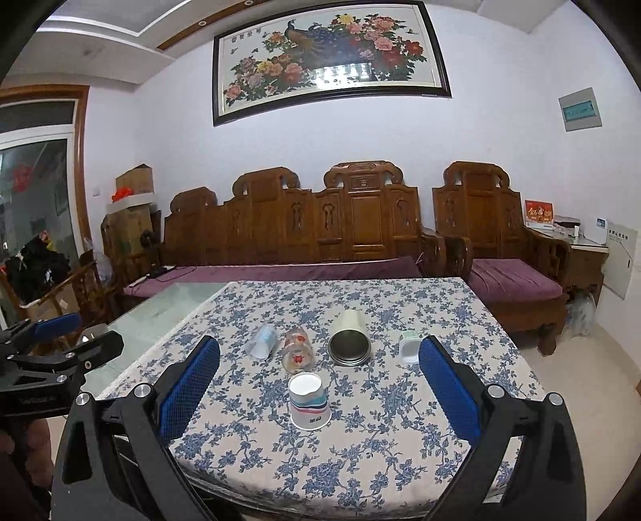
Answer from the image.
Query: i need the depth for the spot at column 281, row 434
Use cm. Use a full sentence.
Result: The spot at column 281, row 434 lies at roughly 34.2 cm from the camera.
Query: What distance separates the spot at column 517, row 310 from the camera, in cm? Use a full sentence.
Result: Seen from the camera, the spot at column 517, row 310 lies at a depth of 86.8 cm.
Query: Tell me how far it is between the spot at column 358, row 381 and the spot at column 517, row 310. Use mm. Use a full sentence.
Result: The estimated distance from the spot at column 517, row 310 to the spot at column 358, row 381 is 941 mm.
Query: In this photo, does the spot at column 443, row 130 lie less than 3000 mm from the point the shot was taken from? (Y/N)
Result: Y
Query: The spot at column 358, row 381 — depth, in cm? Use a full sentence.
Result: The spot at column 358, row 381 lies at roughly 45.2 cm from the camera.
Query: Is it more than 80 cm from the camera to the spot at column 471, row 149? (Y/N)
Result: Y
